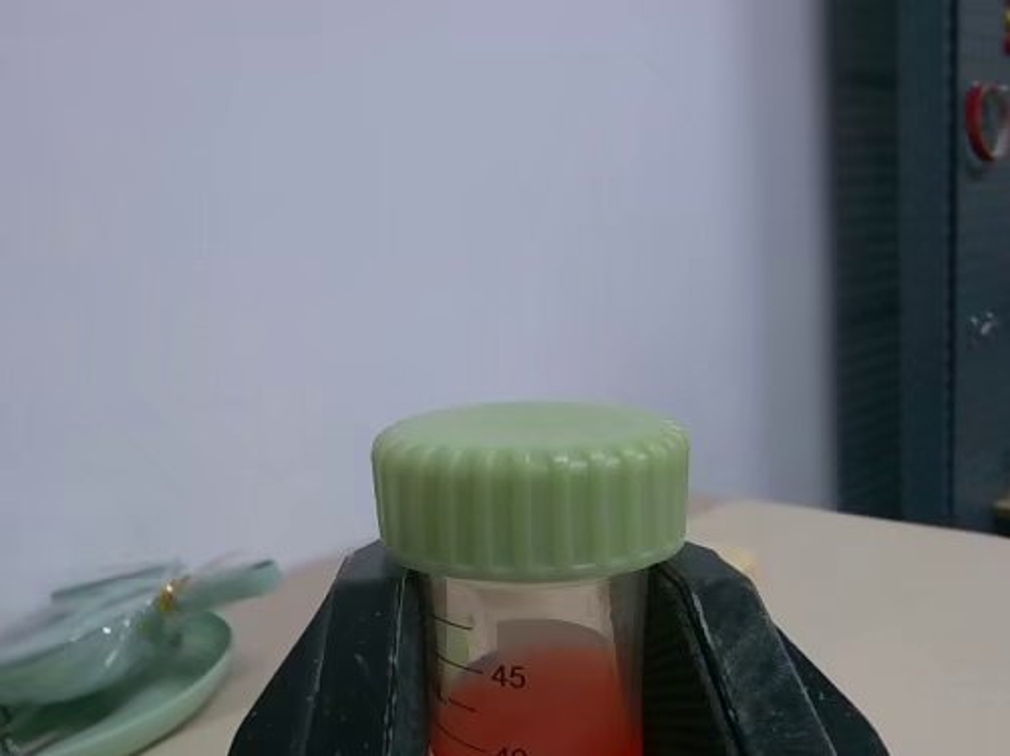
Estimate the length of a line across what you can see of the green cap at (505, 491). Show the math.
Actual size: about 3.0 cm
Edges: (377, 491), (687, 491)
Size in pixels = 687 - 377 = 310 px
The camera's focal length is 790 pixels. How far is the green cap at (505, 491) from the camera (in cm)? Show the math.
Depth = focal length * actual size / size in pixels = 790 * 3.0 / 310 = 7.6 cm
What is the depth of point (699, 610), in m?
0.07
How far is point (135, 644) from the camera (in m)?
0.42
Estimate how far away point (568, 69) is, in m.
0.78
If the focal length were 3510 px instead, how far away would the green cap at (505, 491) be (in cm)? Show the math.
Depth = focal length * actual size / size in pixels = 3510 * 3.0 / 310 = 34.0 cm
